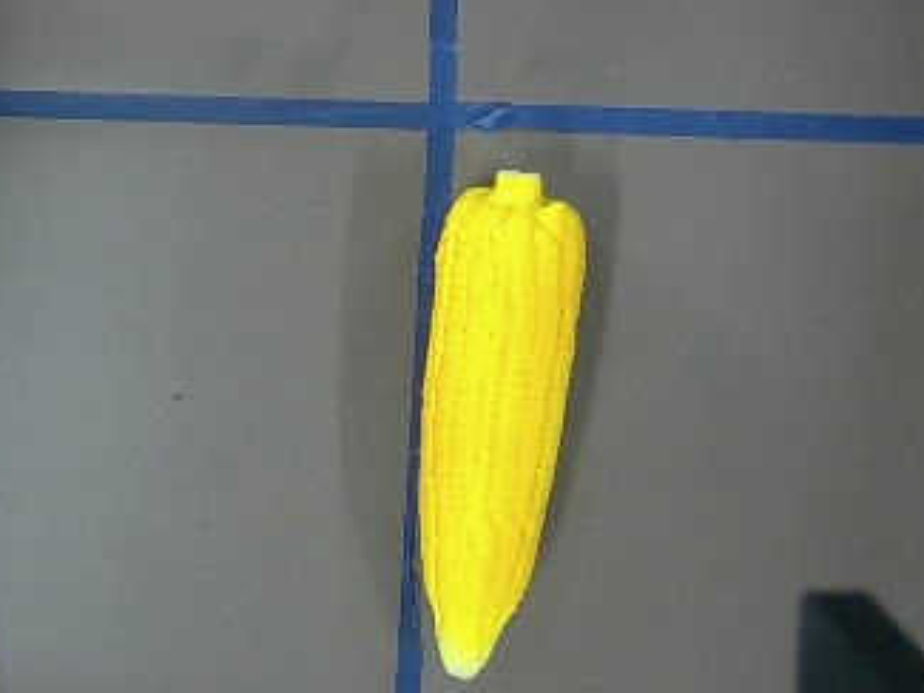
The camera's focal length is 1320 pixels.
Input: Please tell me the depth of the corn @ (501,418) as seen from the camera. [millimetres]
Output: approx. 443 millimetres
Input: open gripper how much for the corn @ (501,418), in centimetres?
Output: approx. 4.8 centimetres
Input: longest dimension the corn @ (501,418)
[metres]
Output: approx. 0.187 metres
